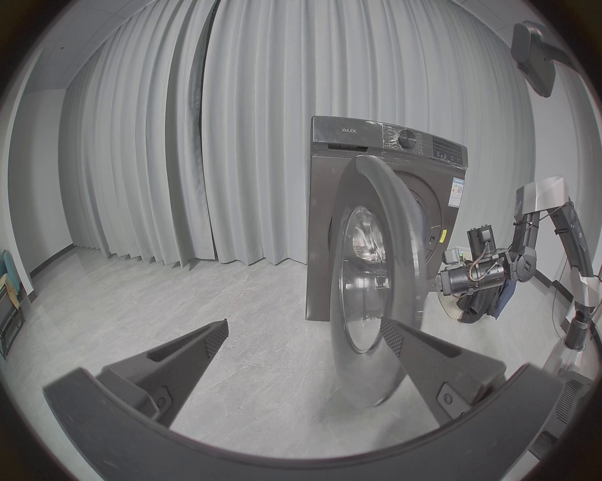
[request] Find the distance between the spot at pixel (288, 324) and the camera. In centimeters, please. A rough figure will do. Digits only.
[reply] 72
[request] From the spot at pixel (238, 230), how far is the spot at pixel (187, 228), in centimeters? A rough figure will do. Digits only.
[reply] 41
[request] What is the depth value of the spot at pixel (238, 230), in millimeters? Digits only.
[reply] 1088
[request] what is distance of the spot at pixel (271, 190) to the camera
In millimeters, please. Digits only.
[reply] 985
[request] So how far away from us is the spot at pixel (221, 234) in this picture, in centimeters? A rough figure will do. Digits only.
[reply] 110
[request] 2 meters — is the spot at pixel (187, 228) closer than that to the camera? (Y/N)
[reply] Y
